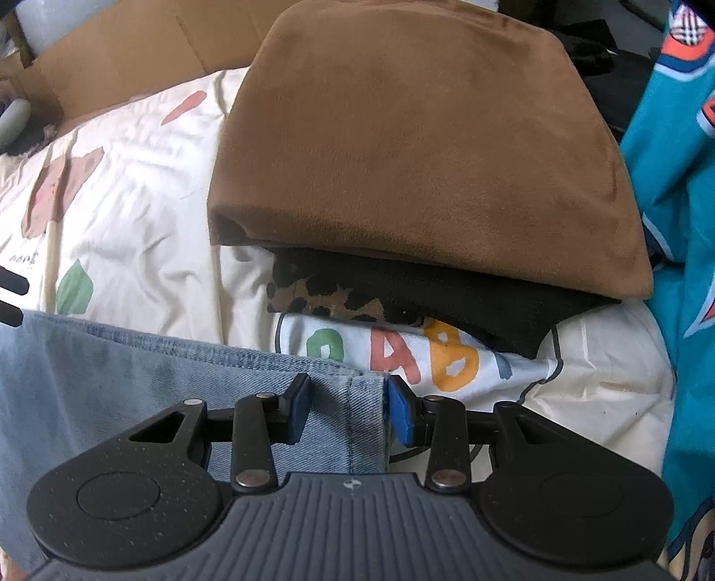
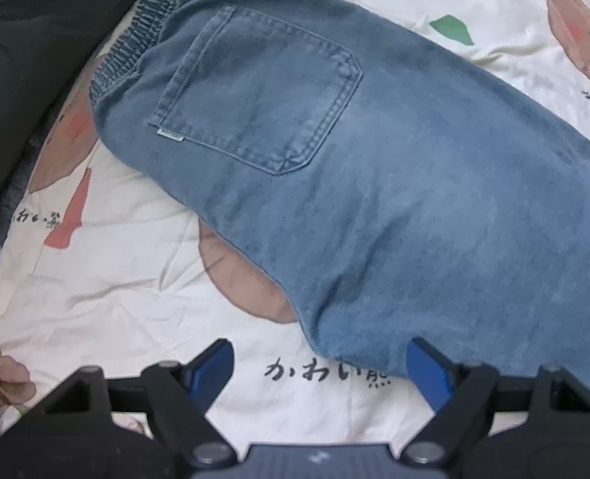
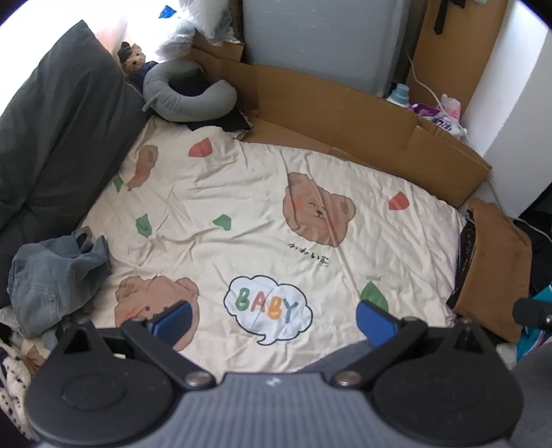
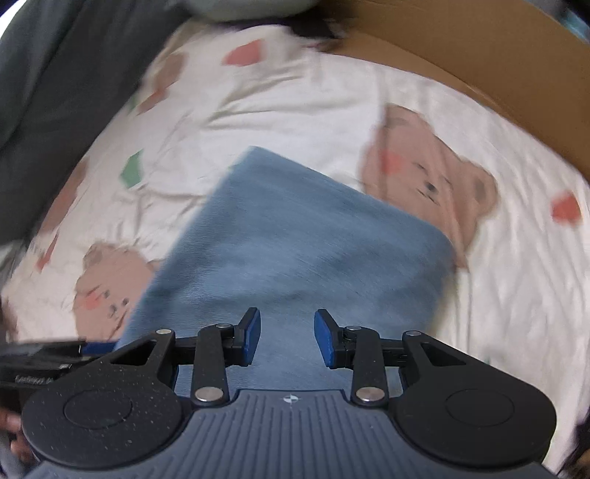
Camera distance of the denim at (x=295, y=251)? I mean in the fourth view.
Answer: About 22.6 centimeters.
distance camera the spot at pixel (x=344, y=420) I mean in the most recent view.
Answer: 4.5 centimeters, roughly.
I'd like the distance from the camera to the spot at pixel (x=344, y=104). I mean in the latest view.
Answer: Approximately 32.2 centimeters.
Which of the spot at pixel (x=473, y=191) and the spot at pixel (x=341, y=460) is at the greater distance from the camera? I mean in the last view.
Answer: I think the spot at pixel (x=473, y=191).
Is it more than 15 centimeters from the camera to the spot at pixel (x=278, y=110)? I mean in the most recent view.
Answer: Yes
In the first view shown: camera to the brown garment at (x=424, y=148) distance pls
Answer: 14.3 centimeters, roughly.
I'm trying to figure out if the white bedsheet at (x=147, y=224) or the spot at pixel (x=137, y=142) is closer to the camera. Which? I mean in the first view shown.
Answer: That would be the white bedsheet at (x=147, y=224).
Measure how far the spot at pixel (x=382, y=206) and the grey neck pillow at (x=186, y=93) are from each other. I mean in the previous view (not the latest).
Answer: About 61.3 centimeters.
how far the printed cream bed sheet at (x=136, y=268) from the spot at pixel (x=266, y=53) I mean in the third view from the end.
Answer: 21.5 centimeters
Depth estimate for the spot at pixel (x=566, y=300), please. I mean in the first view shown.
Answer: About 14.8 centimeters from the camera.
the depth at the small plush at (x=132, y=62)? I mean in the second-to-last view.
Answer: It's roughly 50.4 centimeters from the lens.
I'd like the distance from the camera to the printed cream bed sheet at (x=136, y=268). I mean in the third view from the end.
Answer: Around 28.7 centimeters.
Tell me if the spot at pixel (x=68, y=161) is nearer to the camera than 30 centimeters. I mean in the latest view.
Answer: No
